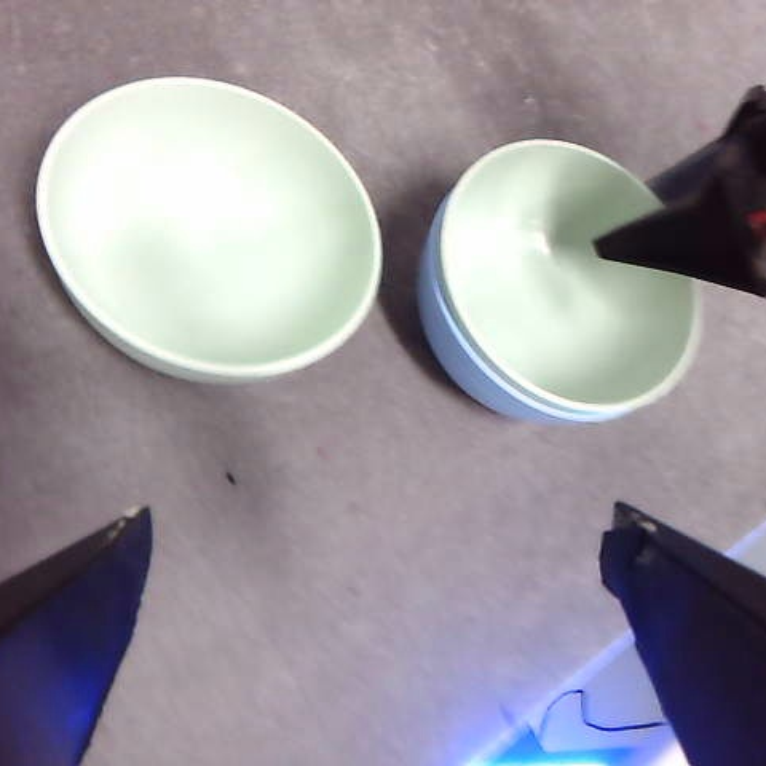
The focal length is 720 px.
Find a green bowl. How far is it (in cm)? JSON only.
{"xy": [211, 230], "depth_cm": 34.4}
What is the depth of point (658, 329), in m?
0.37
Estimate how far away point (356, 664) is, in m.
0.30
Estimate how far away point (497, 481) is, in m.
0.37
